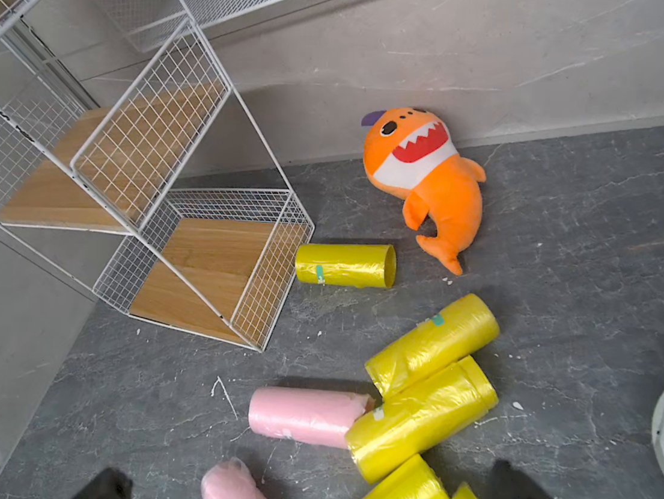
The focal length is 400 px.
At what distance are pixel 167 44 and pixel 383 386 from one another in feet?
1.21

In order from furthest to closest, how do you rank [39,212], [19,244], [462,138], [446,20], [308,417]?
[19,244], [462,138], [446,20], [39,212], [308,417]

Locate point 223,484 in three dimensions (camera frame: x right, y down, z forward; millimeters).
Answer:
(-112, 225, 407)

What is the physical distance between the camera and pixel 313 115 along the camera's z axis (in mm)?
663

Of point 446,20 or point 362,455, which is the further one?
point 446,20

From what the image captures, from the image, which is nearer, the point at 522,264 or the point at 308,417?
the point at 308,417

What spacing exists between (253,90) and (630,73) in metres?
0.51

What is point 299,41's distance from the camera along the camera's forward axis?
57.1 cm

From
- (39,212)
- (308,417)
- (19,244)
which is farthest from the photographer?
(19,244)

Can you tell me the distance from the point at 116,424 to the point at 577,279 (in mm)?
619

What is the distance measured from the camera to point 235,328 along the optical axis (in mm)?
491

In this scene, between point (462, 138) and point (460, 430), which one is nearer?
point (460, 430)

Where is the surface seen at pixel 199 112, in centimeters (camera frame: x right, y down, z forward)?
(-14.0, -13.3, 42.2)

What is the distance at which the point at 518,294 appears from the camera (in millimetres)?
455

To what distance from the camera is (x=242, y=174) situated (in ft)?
2.52

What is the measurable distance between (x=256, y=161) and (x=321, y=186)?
17.3 centimetres

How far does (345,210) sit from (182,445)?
1.237 ft

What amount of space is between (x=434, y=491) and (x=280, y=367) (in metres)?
0.24

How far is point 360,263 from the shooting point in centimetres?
50.5

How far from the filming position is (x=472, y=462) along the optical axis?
1.261ft

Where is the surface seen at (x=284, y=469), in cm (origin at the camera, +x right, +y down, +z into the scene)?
(-5.4, 22.9, 44.5)

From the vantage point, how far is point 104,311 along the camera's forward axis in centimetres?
70.9

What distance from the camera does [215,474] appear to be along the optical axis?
417mm
